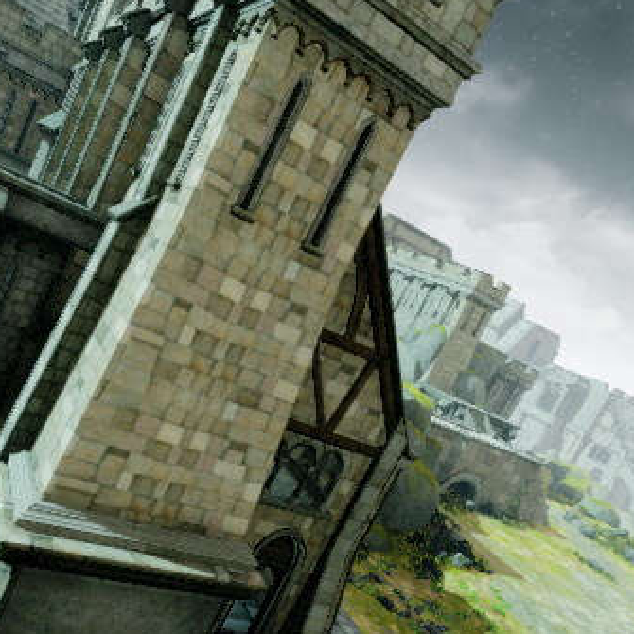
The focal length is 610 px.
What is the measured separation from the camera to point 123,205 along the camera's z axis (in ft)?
37.3

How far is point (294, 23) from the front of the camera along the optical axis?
10.1 m

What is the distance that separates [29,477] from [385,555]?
25.3m

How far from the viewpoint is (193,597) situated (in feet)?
37.6

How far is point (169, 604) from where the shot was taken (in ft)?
36.8

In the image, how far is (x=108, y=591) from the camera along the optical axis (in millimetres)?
10444

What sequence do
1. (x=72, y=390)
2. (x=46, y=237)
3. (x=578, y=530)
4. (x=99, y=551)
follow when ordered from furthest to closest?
(x=578, y=530) → (x=46, y=237) → (x=72, y=390) → (x=99, y=551)

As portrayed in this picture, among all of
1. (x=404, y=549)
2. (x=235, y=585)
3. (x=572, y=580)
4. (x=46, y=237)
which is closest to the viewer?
(x=235, y=585)

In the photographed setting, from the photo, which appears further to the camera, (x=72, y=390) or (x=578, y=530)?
(x=578, y=530)

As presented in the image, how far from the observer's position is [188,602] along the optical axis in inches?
450

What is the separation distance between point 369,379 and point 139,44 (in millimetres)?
10881

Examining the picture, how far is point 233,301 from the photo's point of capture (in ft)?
35.9

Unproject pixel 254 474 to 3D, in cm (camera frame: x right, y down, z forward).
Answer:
(-130, 317, 1200)

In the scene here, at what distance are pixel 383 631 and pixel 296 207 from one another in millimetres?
19583

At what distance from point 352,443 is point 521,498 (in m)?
38.7

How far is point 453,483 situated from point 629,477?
47.1m

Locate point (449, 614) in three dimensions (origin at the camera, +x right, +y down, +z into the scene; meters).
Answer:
(5.85, 13.74, 28.97)

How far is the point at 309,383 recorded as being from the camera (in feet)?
49.8

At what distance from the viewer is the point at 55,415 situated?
10.9m

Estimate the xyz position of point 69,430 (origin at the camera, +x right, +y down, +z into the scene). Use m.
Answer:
(-4.37, 2.01, 9.98)

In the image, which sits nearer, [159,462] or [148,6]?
[159,462]

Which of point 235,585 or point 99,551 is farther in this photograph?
point 235,585

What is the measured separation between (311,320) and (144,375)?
3.44m
